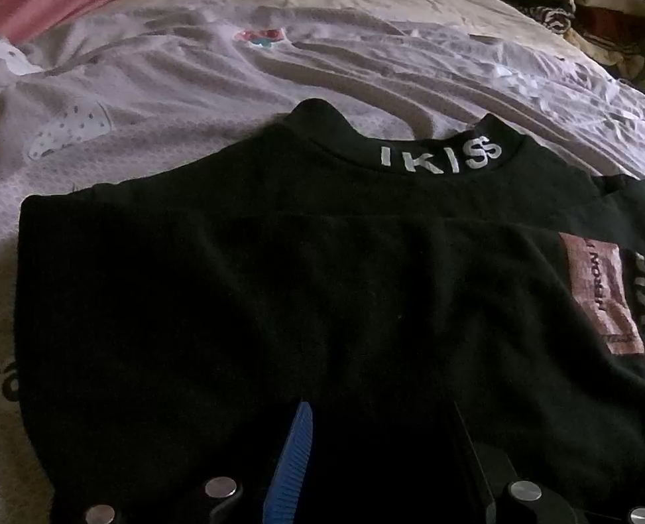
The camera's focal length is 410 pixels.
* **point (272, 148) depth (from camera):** 194 mm
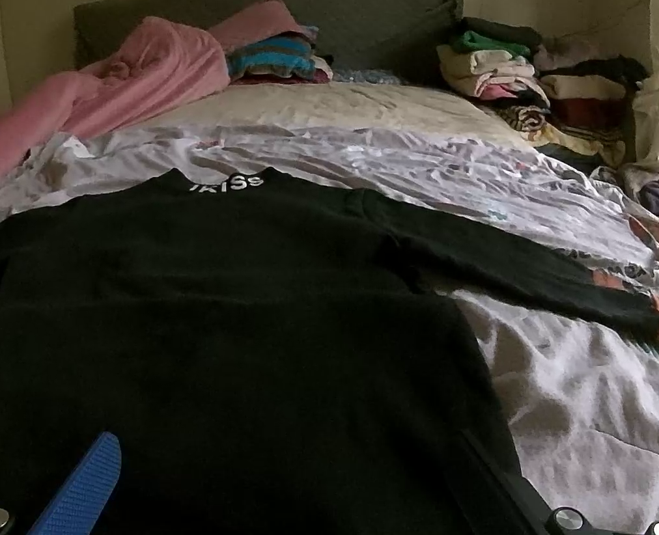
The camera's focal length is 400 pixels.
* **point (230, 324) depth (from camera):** 260 mm
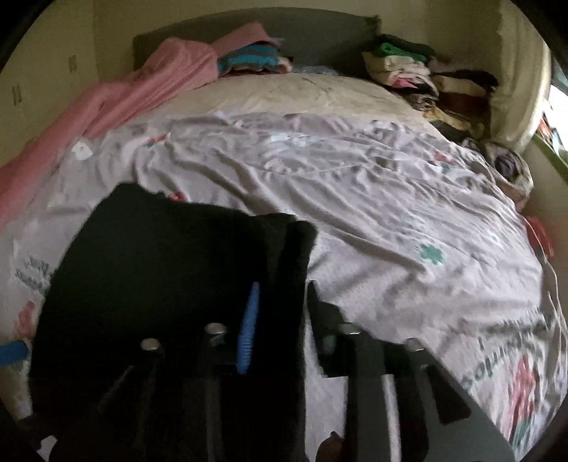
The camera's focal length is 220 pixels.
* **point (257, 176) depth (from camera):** 258 mm
